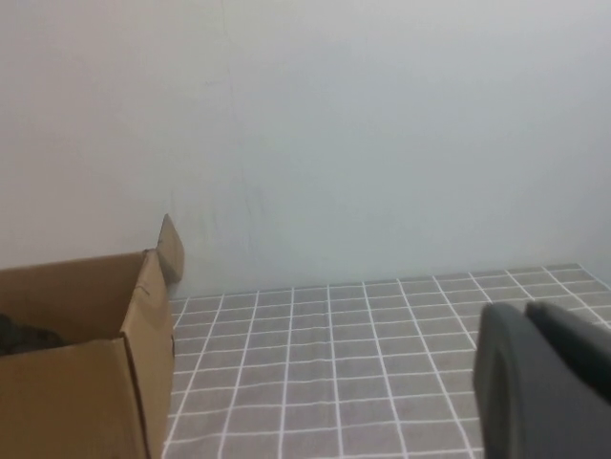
Operator: Where in the image can you see the white wall?
Robot: x=383, y=124
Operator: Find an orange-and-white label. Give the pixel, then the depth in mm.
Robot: I don't see the orange-and-white label anywhere in the frame.
Operator: At what distance from the camera does the point at x=288, y=241 appear? (in mm) Reply in plain English.
Robot: From the viewpoint of this photo, the point at x=288, y=241 is 759 millimeters away.
Operator: box visible? (Y/N)
Robot: Y
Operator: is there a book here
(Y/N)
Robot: N
